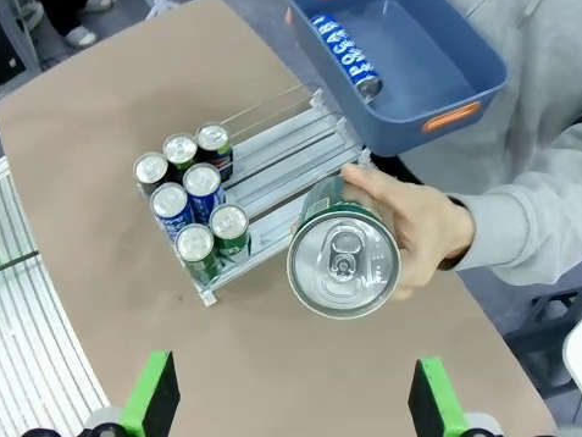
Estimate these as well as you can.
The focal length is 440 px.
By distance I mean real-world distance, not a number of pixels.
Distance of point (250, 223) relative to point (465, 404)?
467mm.

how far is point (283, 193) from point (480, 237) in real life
439mm.

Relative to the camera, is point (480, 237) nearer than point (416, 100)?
Yep.

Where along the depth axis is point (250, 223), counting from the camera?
732mm.

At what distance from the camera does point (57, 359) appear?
749mm.

